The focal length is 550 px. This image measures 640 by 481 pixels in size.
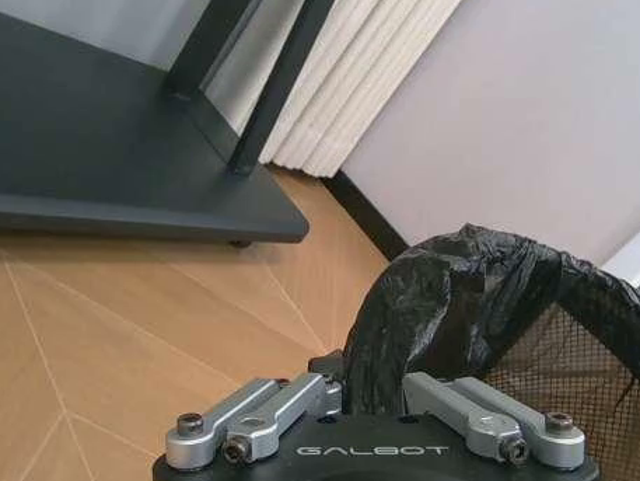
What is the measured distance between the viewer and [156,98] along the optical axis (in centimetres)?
91.1

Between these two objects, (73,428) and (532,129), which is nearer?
(73,428)

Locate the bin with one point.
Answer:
(633, 459)

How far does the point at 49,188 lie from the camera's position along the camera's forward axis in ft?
1.86

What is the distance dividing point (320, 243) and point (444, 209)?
0.964 ft

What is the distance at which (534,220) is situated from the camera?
3.551ft

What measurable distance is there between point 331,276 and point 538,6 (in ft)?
2.23

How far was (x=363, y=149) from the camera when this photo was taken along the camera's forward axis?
131.5cm

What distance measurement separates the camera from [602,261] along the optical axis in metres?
1.00

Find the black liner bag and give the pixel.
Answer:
(479, 281)

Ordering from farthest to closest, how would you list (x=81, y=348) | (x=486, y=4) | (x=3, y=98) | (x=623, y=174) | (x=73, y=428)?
(x=486, y=4), (x=623, y=174), (x=3, y=98), (x=81, y=348), (x=73, y=428)

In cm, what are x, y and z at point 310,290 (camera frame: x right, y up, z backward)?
(-1.7, -8.5, -93.1)

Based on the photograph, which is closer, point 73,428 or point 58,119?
point 73,428

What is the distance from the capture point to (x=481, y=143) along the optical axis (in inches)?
45.29

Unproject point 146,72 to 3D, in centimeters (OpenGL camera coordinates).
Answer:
(-30.9, 29.9, -98.1)

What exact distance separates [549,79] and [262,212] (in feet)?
2.13

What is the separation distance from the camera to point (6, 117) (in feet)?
2.01

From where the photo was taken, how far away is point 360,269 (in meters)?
1.13

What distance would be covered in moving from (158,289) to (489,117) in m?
0.78
